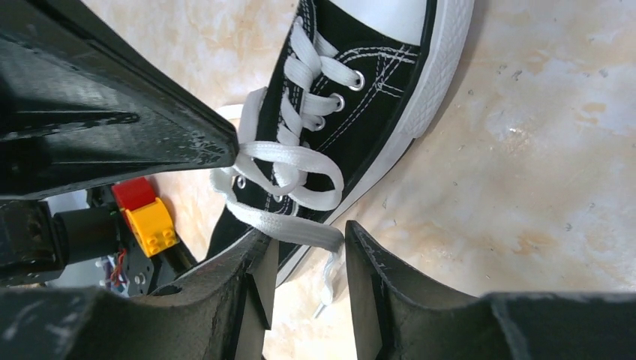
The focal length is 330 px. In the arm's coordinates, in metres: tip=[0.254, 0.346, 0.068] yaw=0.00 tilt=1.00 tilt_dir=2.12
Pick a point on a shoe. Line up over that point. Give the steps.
Shoe: at (340, 112)
Spot straight below the gripper: (368, 212)
Gap right in the picture ≈ 0.000 m
Gap up in the picture ≈ 0.054 m
Picture right, in the arm's axes = (cos(yaw), sin(yaw)) = (cos(0.00), sin(0.00)) = (1.000, 0.000)
Picture up, in the arm's axes = (-sin(yaw), cos(yaw)) = (0.000, 1.000)
Move = gap right × picture right + gap up × picture up = 0.000 × (1.000, 0.000) + 0.054 × (0.000, 1.000) = (0.000, 0.054) m
Goal = tip + move = (0.254, 0.346) + (0.000, 0.054) = (0.254, 0.400) m
Length of the move = √(0.000² + 0.054²) = 0.054 m
Already lined up (within 0.02 m)? 0.054 ≥ 0.02, so no
